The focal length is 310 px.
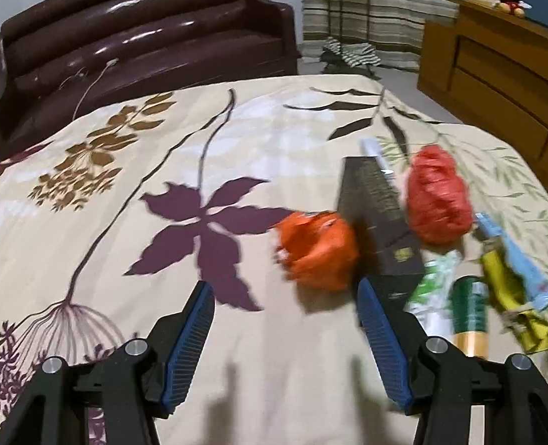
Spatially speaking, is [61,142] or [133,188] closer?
[133,188]

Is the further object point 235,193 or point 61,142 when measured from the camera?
point 61,142

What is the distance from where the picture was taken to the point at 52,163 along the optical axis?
1.041 feet

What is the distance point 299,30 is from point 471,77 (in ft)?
4.65

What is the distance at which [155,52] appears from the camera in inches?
61.53

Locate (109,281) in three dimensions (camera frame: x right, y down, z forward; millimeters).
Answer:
(-116, 43, 192)

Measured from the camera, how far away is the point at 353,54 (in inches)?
67.27

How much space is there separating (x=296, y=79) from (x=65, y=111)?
1.35 meters

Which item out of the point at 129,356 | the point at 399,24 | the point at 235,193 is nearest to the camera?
the point at 129,356

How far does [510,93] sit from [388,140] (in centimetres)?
128.4

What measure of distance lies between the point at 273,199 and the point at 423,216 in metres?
0.11

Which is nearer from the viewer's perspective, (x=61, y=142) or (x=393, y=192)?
(x=393, y=192)

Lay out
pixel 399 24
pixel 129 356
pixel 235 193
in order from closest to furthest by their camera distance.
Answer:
pixel 129 356, pixel 235 193, pixel 399 24

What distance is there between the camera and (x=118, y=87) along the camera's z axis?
127.4 cm

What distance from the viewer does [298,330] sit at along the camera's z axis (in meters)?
0.17

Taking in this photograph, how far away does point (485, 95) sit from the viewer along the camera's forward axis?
114.9cm

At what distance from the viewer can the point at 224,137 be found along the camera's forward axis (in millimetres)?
313

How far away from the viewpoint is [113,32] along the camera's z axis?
1.50 m

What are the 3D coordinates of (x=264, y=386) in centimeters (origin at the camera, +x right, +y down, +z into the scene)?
(-0.6, 8.5, 14.3)

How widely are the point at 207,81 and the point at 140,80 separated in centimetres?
37.2

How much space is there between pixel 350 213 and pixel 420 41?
7.266 ft

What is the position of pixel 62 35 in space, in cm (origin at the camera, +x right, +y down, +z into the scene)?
(-136.0, -115.7, 131.4)

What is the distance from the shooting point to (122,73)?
1382mm
